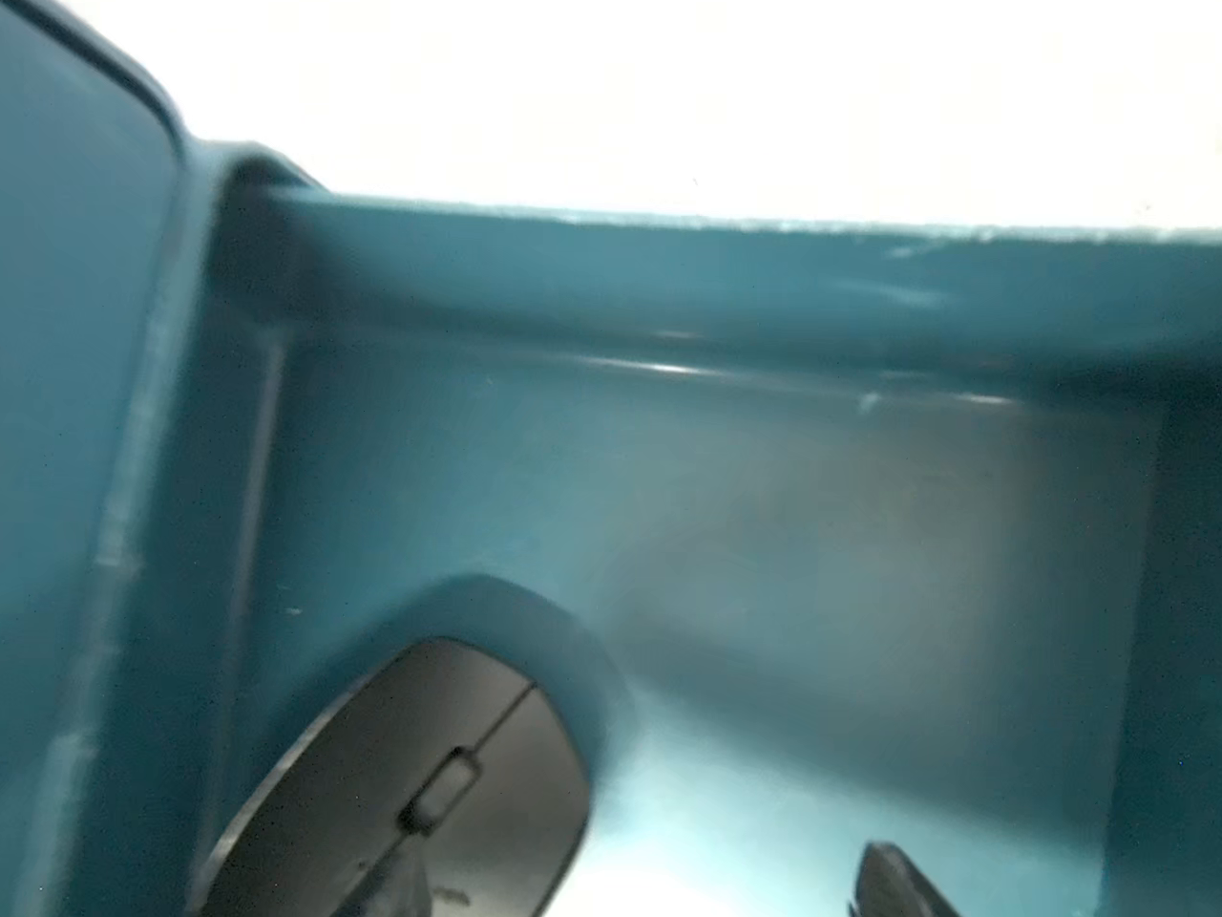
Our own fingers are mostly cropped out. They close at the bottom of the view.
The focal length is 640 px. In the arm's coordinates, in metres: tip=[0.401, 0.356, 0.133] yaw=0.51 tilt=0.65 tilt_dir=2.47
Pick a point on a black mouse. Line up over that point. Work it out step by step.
Black mouse: at (474, 764)
Where the gripper would land: (725, 787)
Offset right in the image ≈ -0.049 m
Offset up in the image ≈ 0.006 m
Image right, in the arm's axes = (cos(yaw), sin(yaw)) = (cos(0.51), sin(0.51)) = (0.873, 0.488)
Image up, in the arm's axes = (-sin(yaw), cos(yaw)) = (-0.488, 0.873)
Move = offset right × image right + offset up × image up = -0.049 × (0.873, 0.488) + 0.006 × (-0.488, 0.873) = (-0.046, -0.019) m
New position = tip + move = (0.401, 0.356) + (-0.046, -0.019) = (0.355, 0.337) m
Length of the move = √((-0.046)² + (-0.019)²) = 0.050 m
Lined up before moving (within 0.02 m)? 0.050 ≥ 0.02, so no
